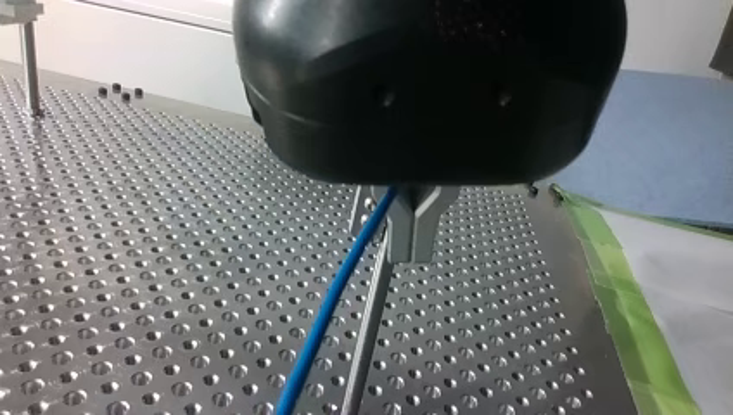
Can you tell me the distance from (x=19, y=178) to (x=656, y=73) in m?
1.055

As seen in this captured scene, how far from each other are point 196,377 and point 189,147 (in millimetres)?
330

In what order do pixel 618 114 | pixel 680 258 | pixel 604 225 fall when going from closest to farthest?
pixel 680 258 → pixel 604 225 → pixel 618 114

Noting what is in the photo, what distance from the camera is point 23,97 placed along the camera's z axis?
22.43 inches

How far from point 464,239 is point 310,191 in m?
0.149

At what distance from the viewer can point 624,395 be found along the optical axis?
12.21 inches

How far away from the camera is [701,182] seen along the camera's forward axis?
0.720m

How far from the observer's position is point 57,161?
44.3 cm

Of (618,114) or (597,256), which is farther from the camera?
(618,114)

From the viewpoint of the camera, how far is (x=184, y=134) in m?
0.565

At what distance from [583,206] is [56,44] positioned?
43.88 inches

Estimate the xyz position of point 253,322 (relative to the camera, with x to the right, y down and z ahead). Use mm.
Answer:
(-69, 57, 304)

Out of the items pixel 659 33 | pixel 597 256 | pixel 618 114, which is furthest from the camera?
pixel 659 33

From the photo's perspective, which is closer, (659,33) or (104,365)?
(104,365)

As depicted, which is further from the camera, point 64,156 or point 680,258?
point 680,258

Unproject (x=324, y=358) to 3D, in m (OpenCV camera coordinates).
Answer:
(-0.026, 0.074, 0.288)

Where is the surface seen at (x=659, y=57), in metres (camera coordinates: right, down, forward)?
(0.588, -0.340, 1.080)

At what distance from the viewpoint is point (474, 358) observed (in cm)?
31.3

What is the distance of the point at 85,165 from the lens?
0.450 meters

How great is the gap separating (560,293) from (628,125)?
0.553 m

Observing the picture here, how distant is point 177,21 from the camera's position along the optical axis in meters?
1.091

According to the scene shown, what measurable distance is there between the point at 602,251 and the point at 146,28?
3.323 ft

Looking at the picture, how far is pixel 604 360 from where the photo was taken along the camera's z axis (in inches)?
13.31
